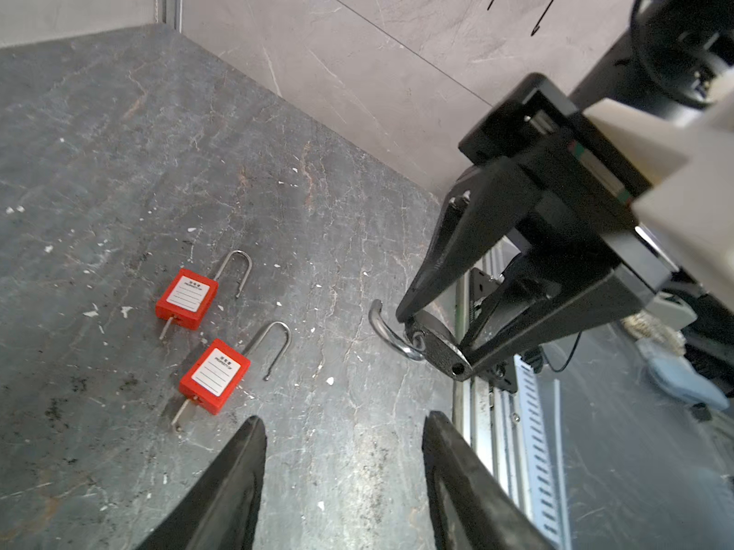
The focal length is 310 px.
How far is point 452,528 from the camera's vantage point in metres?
0.08

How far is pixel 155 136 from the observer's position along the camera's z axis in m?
0.39

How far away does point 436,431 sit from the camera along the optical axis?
8.8 centimetres

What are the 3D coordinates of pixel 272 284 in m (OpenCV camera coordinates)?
(-0.111, 0.010, 0.354)

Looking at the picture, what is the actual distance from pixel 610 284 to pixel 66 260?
393mm

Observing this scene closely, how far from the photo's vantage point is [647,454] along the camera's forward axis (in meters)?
0.50

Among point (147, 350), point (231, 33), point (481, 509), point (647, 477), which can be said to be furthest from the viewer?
point (231, 33)

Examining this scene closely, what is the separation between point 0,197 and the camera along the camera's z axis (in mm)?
263

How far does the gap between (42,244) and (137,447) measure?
197 millimetres

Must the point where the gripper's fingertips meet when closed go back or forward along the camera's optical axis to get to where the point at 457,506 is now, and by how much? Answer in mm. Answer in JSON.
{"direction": "back", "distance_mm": 21}

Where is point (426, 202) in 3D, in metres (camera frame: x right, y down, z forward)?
(0.120, -0.141, 0.638)

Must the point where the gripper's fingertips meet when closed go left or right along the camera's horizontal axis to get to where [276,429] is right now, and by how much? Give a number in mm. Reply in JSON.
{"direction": "left", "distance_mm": 74}

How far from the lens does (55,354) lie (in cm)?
22.7

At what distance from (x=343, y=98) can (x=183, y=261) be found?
498mm

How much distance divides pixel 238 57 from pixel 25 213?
533mm

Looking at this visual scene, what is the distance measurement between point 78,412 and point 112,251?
14.3 centimetres

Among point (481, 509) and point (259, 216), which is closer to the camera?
point (481, 509)

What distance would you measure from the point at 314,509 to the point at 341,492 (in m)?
0.03

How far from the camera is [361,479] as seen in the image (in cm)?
28.9

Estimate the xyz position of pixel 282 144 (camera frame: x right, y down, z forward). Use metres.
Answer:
(-0.149, -0.214, 0.518)

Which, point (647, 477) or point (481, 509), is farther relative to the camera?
point (647, 477)

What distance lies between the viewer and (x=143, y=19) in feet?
1.76

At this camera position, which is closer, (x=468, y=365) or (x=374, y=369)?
(x=468, y=365)

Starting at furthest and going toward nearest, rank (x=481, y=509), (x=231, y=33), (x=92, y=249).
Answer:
(x=231, y=33)
(x=92, y=249)
(x=481, y=509)

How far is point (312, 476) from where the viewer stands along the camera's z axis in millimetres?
269

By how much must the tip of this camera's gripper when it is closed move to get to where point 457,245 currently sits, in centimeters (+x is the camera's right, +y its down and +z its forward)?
(4.4, -5.8, 3.4)

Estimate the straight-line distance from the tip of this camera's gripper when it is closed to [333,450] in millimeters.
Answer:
221
